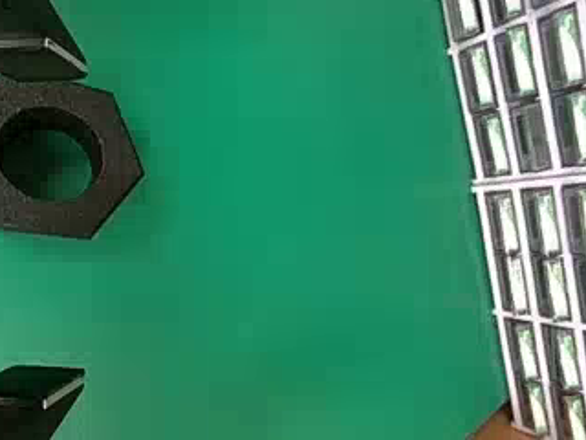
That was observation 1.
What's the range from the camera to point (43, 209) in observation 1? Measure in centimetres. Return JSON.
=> {"value_cm": 19.9}
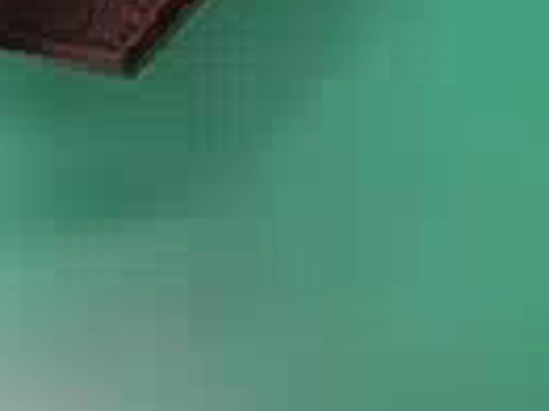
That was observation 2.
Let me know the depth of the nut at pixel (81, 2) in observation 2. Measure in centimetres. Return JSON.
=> {"value_cm": 15.9}
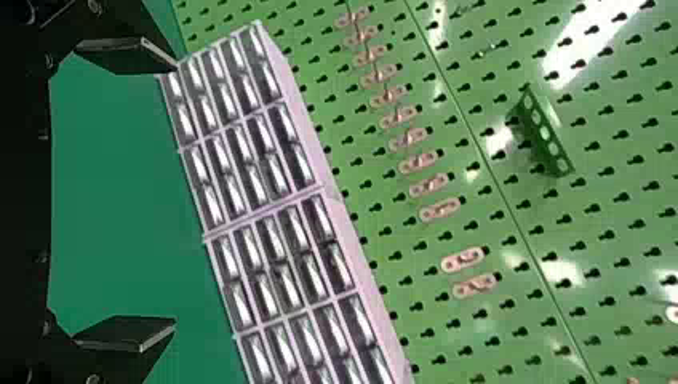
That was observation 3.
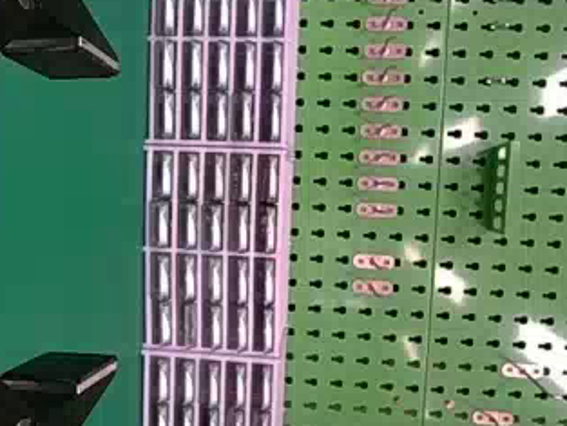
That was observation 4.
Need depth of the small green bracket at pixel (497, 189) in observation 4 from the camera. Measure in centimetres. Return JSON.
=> {"value_cm": 66.8}
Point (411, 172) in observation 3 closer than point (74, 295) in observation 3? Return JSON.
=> {"value": false}
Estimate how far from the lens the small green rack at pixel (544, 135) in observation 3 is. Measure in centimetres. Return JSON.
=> {"value_cm": 58.1}
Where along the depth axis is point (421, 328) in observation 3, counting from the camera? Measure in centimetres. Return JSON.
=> {"value_cm": 62.5}
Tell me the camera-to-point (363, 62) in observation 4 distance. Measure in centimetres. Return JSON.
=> {"value_cm": 72.8}
